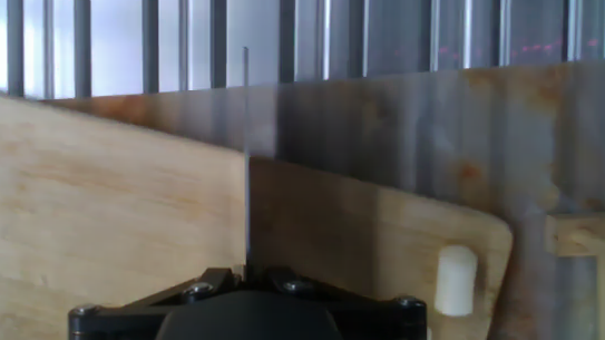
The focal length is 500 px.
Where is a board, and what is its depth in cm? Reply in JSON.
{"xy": [358, 233], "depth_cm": 27.5}
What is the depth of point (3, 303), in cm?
28.5
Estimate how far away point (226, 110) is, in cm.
28.2
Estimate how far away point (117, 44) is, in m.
0.30
